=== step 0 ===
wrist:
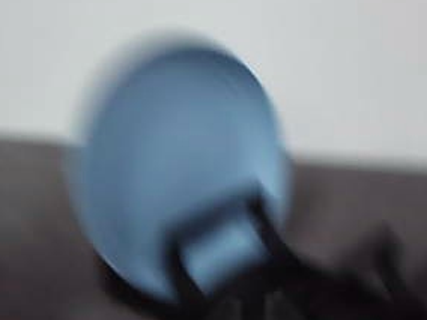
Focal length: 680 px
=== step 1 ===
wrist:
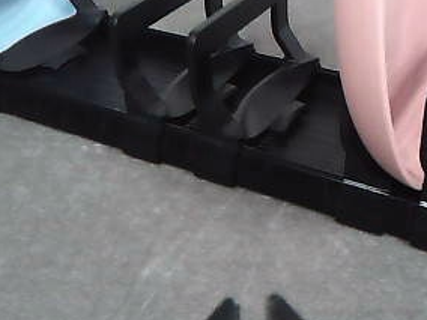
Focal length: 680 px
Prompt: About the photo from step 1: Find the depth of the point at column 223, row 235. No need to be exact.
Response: approximately 32 cm

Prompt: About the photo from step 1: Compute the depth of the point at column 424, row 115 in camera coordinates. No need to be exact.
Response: approximately 29 cm

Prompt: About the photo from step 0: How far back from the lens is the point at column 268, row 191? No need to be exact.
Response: approximately 55 cm

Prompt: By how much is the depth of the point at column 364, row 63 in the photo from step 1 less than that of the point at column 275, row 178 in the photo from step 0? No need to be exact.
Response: 31 cm

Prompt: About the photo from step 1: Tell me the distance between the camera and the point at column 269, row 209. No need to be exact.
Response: approximately 33 cm

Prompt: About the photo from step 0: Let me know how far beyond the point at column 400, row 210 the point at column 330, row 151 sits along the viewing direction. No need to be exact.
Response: approximately 12 cm

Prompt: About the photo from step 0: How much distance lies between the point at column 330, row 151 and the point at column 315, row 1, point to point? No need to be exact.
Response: approximately 17 cm

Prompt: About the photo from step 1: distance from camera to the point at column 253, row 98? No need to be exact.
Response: approximately 37 cm

